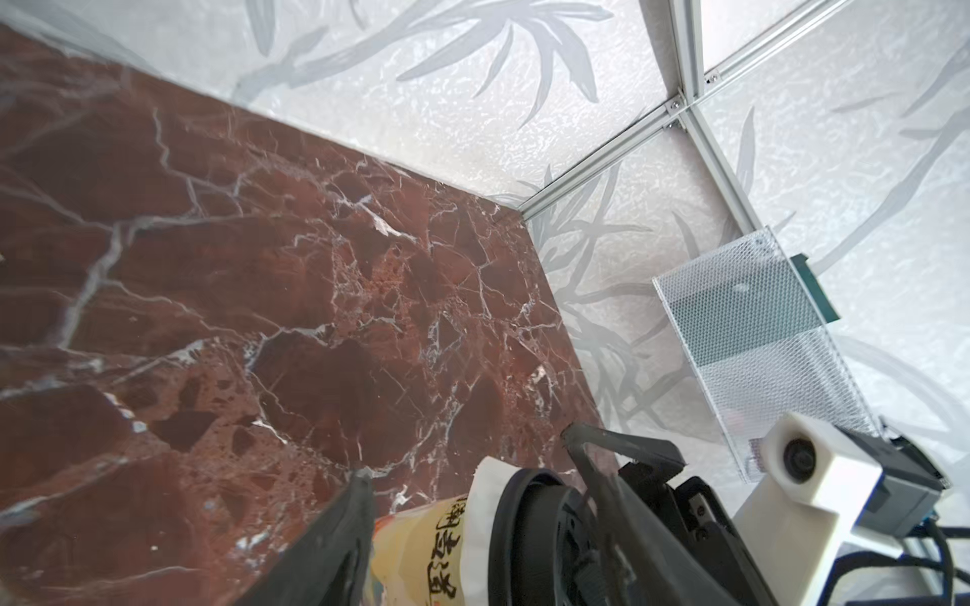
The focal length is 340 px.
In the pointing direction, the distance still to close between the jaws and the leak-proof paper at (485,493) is 40 mm.
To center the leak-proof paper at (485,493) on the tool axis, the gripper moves 1 mm to the right and 56 mm down.
